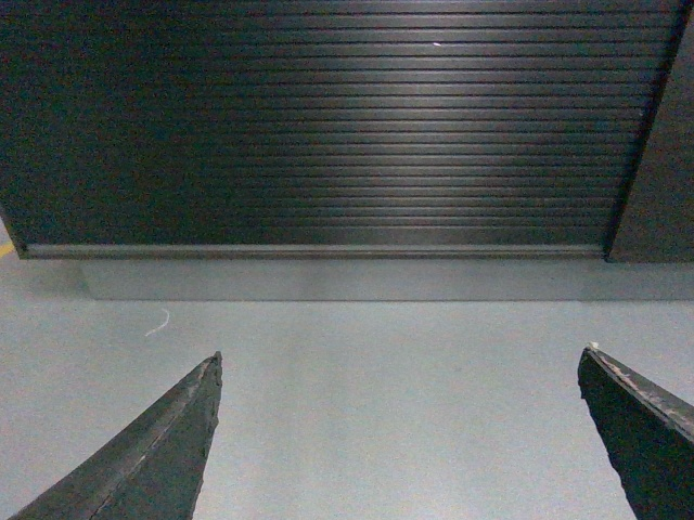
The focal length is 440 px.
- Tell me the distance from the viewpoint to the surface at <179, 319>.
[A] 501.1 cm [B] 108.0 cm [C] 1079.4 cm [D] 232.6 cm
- [B] 108.0 cm
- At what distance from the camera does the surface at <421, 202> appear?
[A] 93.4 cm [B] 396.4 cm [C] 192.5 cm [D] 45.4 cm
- [A] 93.4 cm
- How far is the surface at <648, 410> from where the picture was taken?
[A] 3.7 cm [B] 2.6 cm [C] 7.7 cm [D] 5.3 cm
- [C] 7.7 cm
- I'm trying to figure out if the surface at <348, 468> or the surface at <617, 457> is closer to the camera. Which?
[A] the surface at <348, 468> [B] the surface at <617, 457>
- [B] the surface at <617, 457>
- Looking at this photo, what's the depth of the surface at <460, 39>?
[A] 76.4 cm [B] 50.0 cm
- [A] 76.4 cm
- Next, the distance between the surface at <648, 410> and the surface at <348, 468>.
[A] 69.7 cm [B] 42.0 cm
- [A] 69.7 cm
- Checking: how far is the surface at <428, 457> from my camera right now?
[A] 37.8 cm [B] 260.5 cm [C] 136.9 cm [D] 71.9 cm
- [D] 71.9 cm
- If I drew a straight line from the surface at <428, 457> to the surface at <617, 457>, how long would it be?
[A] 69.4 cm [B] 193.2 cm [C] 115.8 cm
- [A] 69.4 cm
